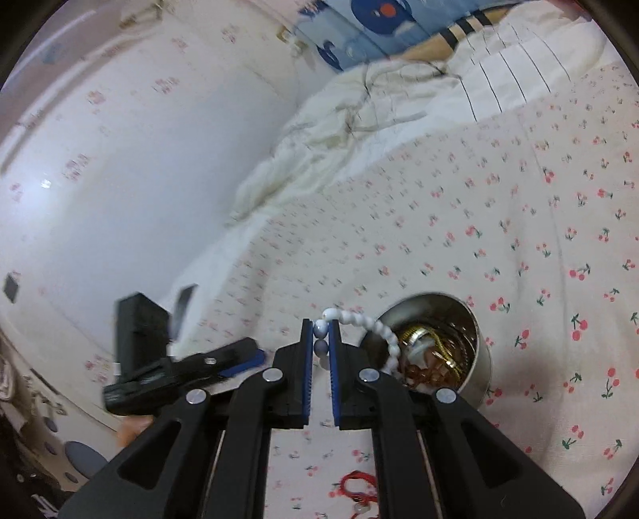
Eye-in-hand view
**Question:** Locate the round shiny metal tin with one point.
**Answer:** (477, 369)

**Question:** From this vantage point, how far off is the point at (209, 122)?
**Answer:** Maybe 79.3 cm.

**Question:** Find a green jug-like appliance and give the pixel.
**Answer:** I can't see the green jug-like appliance here.

